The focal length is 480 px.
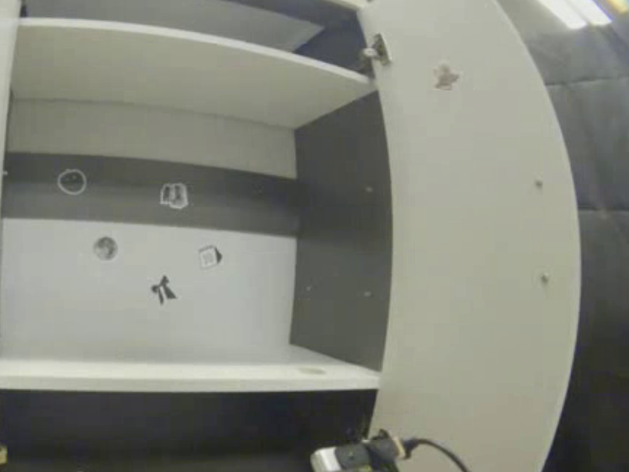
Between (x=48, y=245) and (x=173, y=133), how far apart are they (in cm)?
28.4

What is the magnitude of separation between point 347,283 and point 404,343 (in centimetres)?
14.8

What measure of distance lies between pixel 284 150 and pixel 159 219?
266 mm

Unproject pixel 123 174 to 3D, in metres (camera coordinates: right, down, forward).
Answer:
(-0.277, -0.112, 0.657)

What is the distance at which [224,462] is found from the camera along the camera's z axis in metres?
0.586

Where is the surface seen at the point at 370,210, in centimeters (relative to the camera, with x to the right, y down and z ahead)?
(8.1, -4.2, 65.4)

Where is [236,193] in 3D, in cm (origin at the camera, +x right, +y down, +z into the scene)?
(-12.2, -7.7, 75.0)

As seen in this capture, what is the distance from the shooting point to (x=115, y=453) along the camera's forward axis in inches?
21.49

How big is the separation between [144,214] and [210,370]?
31.4 centimetres

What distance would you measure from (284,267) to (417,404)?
0.359m

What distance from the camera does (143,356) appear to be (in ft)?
2.114

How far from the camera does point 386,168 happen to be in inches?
25.11

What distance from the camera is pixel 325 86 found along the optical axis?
673mm

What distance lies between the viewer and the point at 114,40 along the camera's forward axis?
1.651 feet

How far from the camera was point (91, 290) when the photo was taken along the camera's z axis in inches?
24.12

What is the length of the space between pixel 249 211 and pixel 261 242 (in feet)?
0.192

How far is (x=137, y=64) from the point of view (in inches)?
22.41

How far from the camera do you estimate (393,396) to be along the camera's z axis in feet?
1.772
